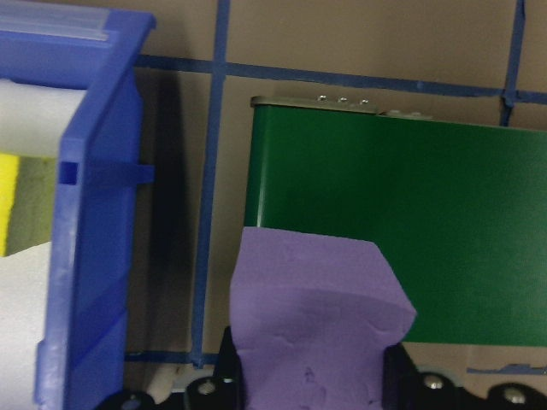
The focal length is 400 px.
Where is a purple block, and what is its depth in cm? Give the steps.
Location: (320, 303)
Opposite edges: (231, 318), (414, 318)
Apparent size = 414 - 231 = 183 px
True size ~ 5.7 cm
Distance from the camera = focal length * true size / apparent size = 400 * 5.7 / 183 = 12.5 cm
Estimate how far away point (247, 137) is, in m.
0.320
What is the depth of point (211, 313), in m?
0.329
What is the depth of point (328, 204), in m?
0.257
